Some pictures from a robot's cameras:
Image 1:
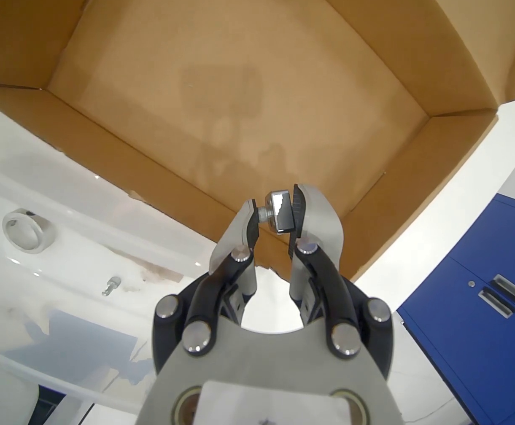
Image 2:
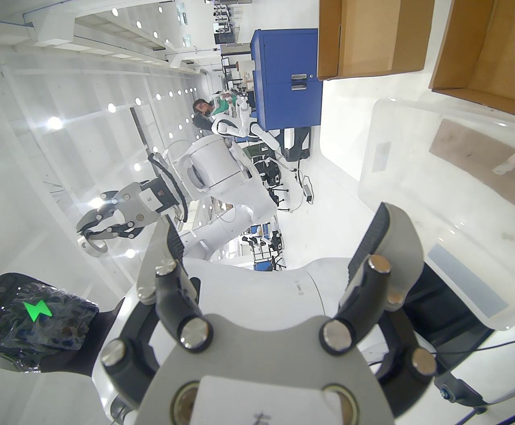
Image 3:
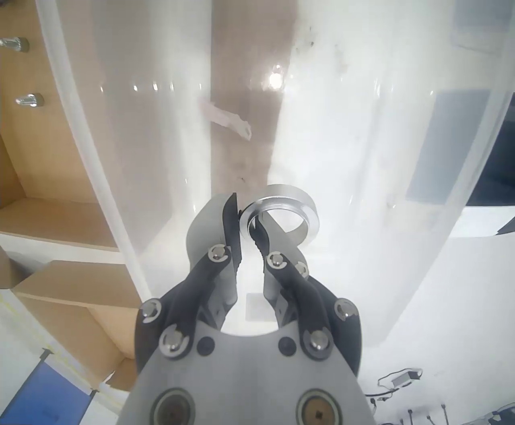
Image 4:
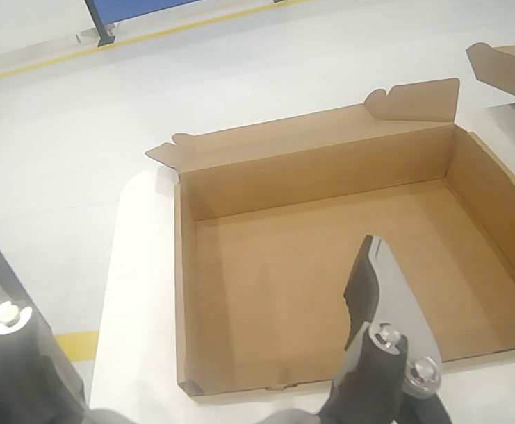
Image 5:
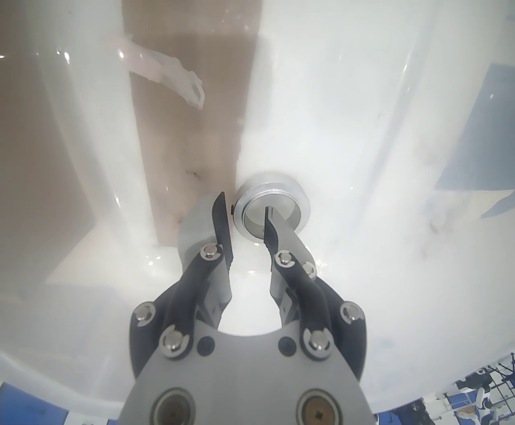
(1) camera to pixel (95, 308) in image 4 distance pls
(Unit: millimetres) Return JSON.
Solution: {"value_mm": 1213}
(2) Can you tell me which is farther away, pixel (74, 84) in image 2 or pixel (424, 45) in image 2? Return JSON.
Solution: {"value": "pixel (74, 84) in image 2"}
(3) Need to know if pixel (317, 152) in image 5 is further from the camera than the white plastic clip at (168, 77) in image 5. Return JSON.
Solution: {"value": true}
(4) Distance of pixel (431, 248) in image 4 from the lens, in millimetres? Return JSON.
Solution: {"value_mm": 364}
